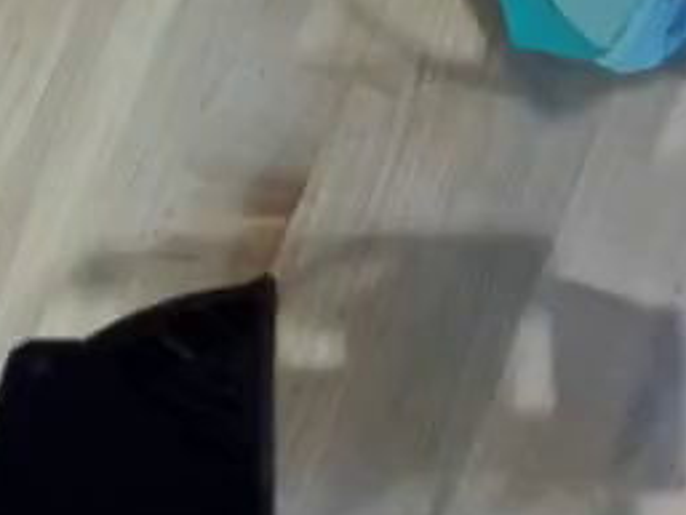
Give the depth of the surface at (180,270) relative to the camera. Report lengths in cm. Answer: Maybe 36 cm.
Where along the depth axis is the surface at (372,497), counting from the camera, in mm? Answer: It's 353 mm away.
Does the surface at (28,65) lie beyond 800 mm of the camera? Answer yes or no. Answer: no
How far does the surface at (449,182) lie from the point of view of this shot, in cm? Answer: It's about 36 cm away.
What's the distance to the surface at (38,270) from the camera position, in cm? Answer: The depth is 36 cm.
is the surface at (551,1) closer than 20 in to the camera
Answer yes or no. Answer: yes
